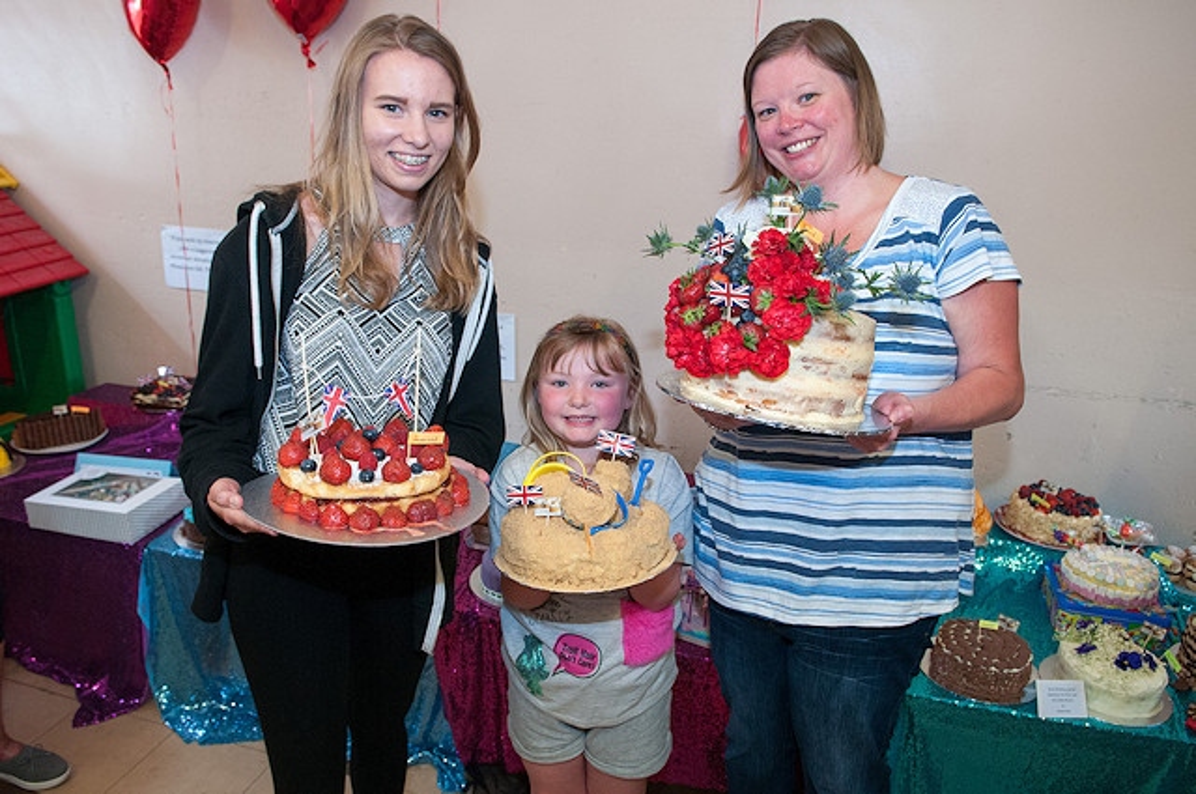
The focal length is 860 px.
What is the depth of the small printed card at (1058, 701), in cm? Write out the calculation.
Edges: (1036, 699), (1086, 699)
Actual size ≈ 12.7 cm
Size in pixels = 1086 - 1036 = 50 px
Depth = focal length × actual size / size in pixels = 860 × 12.7 / 50 = 218.4 cm
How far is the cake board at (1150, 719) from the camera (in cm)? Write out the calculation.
Edges: (1036, 671), (1170, 717)
Actual size ≈ 35.3 cm
Size in pixels = √((1170 - 1036)² + (717 - 671)²) = 142 px
Depth = focal length × actual size / size in pixels = 860 × 35.3 / 142 = 213.8 cm
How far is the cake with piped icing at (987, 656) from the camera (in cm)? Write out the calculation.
Edges: (928, 661), (1033, 661)
Actual size ≈ 27.0 cm
Size in pixels = 1033 - 928 = 105 px
Depth = focal length × actual size / size in pixels = 860 × 27.0 / 105 = 221.1 cm
